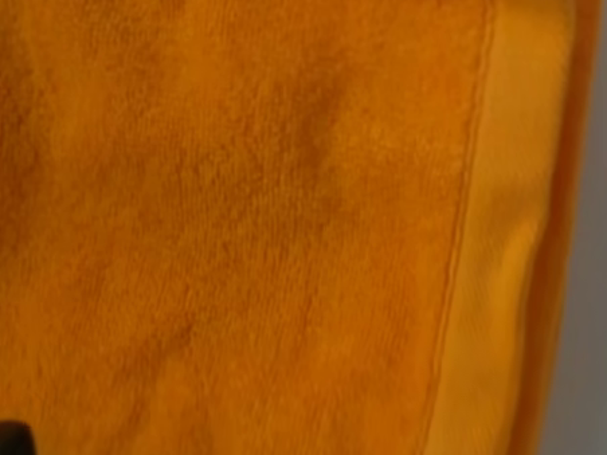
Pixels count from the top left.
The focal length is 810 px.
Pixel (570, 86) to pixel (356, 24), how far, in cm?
5.6 centimetres.
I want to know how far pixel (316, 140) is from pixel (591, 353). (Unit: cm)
8.8 centimetres.
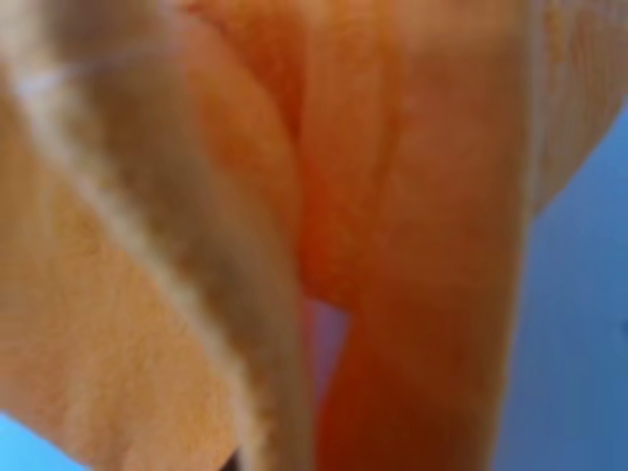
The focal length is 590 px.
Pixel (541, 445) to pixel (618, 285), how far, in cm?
4.8 centimetres.
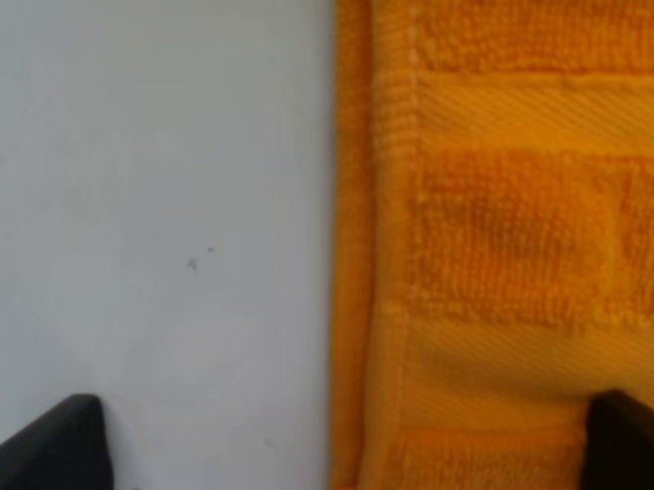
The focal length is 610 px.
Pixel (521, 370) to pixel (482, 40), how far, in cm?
6.1 centimetres.
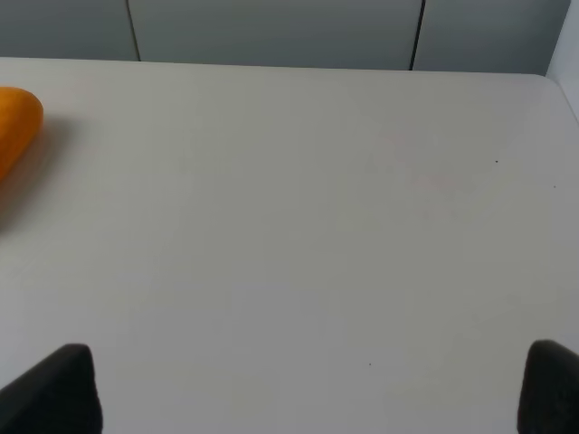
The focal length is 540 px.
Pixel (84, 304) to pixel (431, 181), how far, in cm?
30.5 centimetres.
